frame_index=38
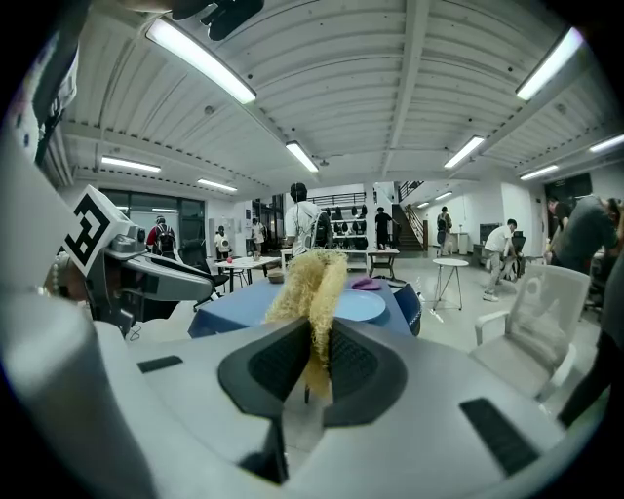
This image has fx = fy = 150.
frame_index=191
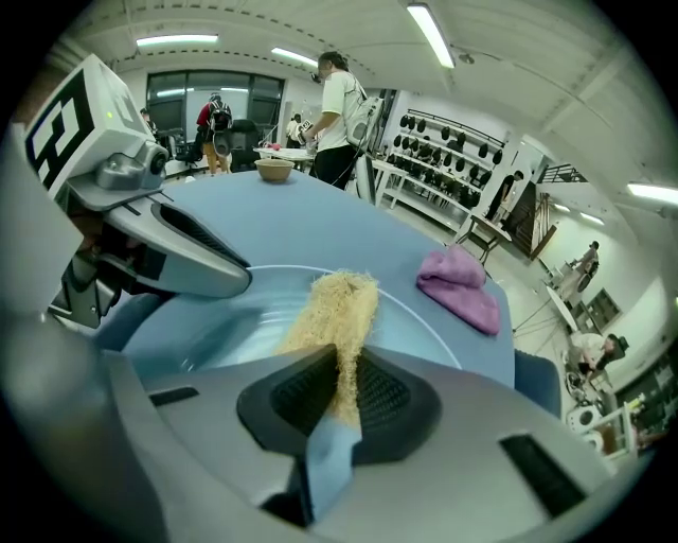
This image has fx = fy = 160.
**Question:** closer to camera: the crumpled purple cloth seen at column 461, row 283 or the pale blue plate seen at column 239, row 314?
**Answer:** pale blue plate

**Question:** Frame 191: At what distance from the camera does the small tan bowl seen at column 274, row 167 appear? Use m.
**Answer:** 0.37

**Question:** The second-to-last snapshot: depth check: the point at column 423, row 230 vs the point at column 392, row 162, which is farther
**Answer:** point at column 423, row 230

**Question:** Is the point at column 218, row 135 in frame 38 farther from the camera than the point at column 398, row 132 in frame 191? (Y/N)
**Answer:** N

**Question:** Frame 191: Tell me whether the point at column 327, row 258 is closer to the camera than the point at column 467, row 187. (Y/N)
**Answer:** Y

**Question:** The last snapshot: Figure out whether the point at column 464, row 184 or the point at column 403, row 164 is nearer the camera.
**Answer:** point at column 464, row 184

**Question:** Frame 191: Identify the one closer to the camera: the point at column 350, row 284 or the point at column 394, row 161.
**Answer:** point at column 350, row 284

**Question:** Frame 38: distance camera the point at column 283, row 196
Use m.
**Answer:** 4.74

